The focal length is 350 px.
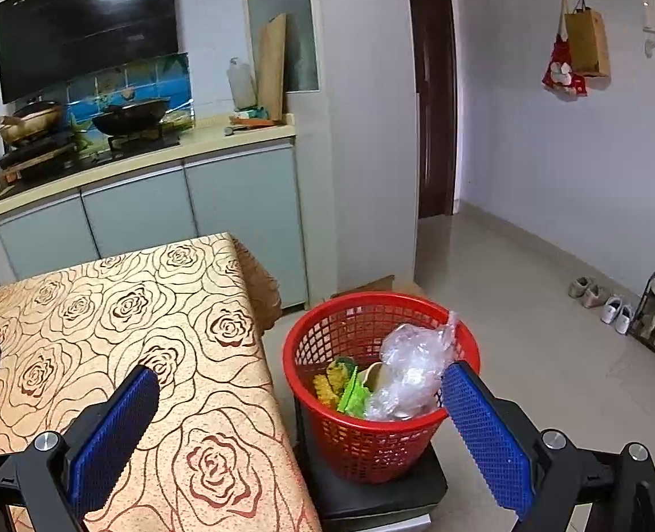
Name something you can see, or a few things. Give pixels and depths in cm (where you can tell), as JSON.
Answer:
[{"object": "dark stool", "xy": [378, 495], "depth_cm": 37.2}, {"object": "clear plastic bag", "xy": [410, 369]}]

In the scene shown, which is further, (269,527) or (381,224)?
(381,224)

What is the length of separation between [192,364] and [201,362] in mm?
10

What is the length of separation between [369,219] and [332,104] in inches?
14.83

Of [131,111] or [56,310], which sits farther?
[131,111]

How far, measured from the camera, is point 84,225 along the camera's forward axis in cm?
94.5

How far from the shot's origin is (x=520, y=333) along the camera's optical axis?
129.0 cm

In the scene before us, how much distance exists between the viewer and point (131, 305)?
1.400 ft

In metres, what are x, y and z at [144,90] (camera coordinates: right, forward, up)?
(-0.808, 1.282, 0.801)

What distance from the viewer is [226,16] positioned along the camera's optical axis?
4.182ft

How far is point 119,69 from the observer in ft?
3.873

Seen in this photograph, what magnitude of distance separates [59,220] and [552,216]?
2317 millimetres

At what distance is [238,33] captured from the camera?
1.340 metres

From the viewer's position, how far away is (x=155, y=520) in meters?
0.183

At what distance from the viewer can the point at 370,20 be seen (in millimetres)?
804

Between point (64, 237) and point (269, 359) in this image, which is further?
point (269, 359)

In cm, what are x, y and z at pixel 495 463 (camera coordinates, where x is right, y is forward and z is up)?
(4.4, 7.2, -5.0)

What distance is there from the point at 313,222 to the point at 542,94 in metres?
1.491
